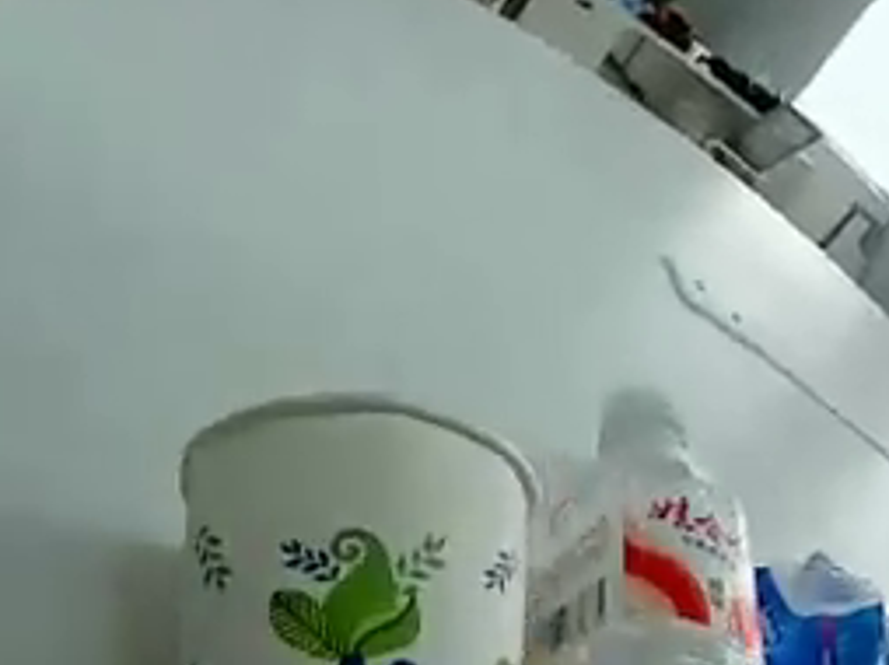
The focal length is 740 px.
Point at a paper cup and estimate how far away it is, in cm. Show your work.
Pixel: (351, 523)
Edges: (187, 651), (519, 651)
Size in pixels = 519 - 187 = 332 px
Real size ≈ 5.2 cm
Distance from the camera = focal length * real size / size in pixels = 740 * 5.2 / 332 = 11.6 cm
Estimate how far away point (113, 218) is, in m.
0.24
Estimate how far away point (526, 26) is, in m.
2.65
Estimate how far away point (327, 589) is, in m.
0.10
